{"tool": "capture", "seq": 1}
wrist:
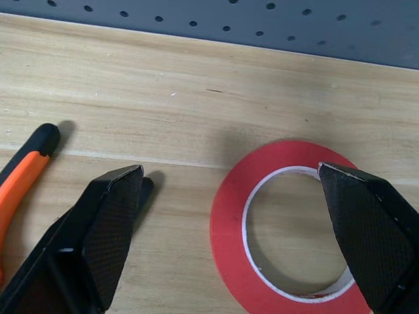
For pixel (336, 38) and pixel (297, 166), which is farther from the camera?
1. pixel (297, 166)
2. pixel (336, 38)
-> 2
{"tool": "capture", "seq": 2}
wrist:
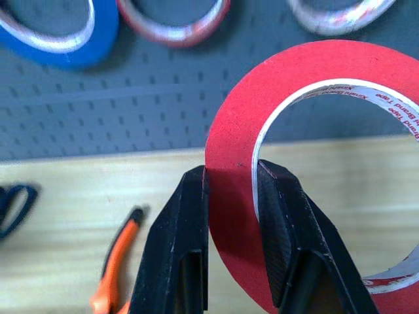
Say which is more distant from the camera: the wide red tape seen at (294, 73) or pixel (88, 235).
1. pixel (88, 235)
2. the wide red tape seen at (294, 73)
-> 1
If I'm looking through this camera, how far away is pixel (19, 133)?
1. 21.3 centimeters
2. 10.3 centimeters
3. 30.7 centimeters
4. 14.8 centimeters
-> 3
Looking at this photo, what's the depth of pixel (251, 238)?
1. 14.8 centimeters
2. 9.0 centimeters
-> 2
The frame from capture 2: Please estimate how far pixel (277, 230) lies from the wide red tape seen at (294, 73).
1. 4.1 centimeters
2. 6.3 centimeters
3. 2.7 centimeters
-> 2
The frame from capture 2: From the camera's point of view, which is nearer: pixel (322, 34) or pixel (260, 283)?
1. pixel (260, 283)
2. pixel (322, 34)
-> 1
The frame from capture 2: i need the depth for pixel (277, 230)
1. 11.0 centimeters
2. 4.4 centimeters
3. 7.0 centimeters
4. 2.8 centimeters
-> 3
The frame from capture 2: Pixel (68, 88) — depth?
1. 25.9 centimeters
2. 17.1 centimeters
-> 1
